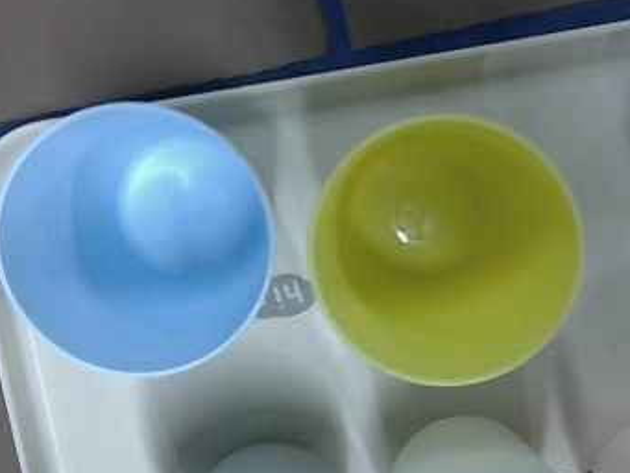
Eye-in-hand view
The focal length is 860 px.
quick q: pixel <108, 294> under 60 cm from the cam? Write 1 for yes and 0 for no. 1
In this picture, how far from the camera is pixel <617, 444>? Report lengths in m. about 0.315 m
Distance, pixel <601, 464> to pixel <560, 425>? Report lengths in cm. about 2.0 cm
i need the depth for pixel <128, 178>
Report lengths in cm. about 30.8 cm
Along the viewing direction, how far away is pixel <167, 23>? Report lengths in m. about 0.312 m
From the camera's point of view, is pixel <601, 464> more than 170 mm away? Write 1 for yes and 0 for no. 1
